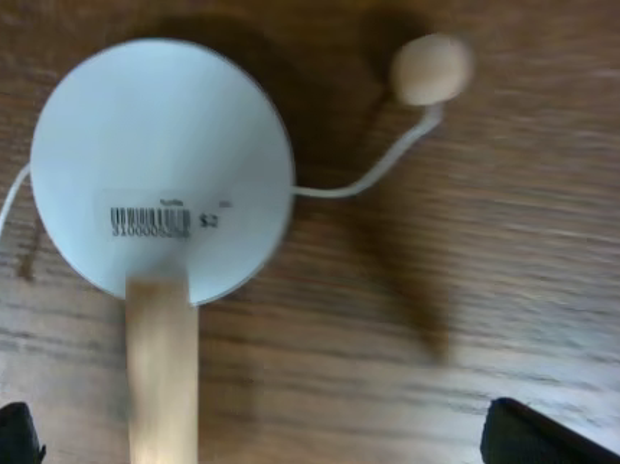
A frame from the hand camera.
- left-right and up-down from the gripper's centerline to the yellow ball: 0.030 meters right / 0.067 meters up
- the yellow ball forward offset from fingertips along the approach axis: 0.019 meters
